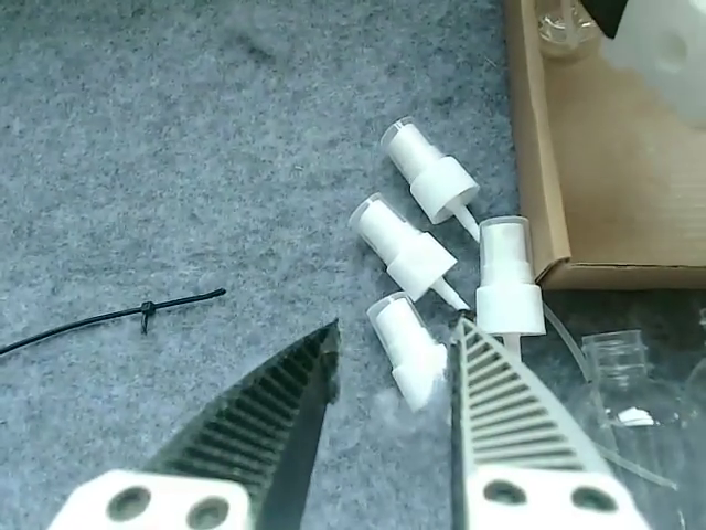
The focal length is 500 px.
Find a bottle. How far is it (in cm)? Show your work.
Location: (638, 416)
Edges: (613, 453), (688, 400)
Size in pixels = √((688 − 613)² + (453 − 400)²) = 92 px
True size ≈ 3.2 cm
Depth = focal length × true size / size in pixels = 500 × 3.2 / 92 = 17.4 cm
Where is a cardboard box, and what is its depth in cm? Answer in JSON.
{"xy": [611, 168], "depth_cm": 19.9}
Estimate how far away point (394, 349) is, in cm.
18.0
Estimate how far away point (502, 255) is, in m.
0.174
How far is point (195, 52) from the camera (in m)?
0.244
